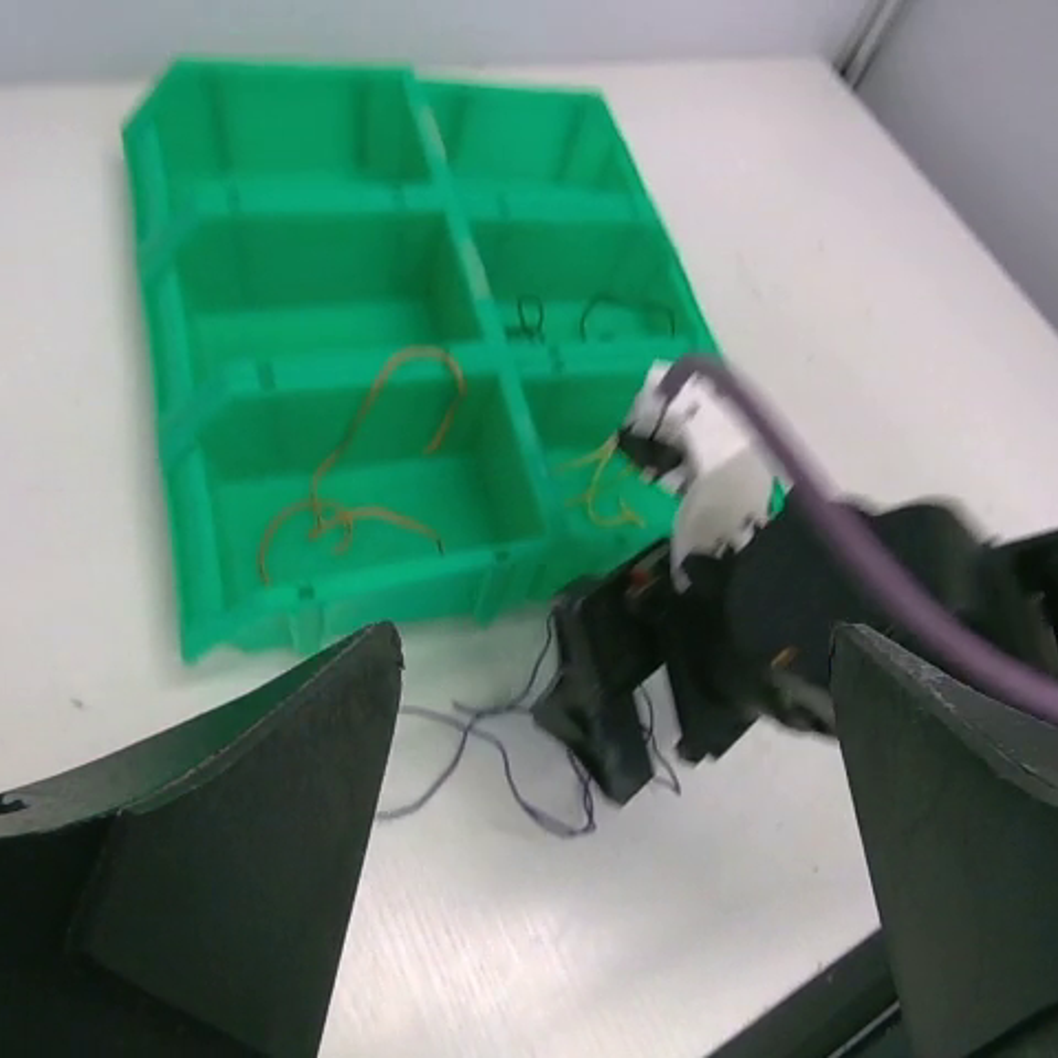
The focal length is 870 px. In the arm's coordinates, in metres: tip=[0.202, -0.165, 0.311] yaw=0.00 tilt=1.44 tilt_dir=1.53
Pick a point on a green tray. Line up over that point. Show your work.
Green tray: at (340, 219)
Going straight down, the gripper lands at: (429, 909)
Gap right in the picture ~ -0.098 m
Gap up in the picture ~ 0.345 m
Picture right, in the arm's axes = (cos(yaw), sin(yaw)) = (cos(0.00), sin(0.00)) = (1.000, 0.000)
Picture up, in the arm's axes = (-sin(yaw), cos(yaw)) = (0.000, 1.000)
Move = gap right * picture right + gap up * picture up = -0.098 * (1.000, 0.000) + 0.345 * (0.000, 1.000) = (-0.098, 0.345) m
Goal = tip + move = (0.202, -0.165) + (-0.098, 0.345) = (0.104, 0.180) m
Length of the move = sqrt((-0.098)**2 + 0.345**2) = 0.359 m
Already lined up (within 0.02 m)? 0.359 >= 0.02, so no
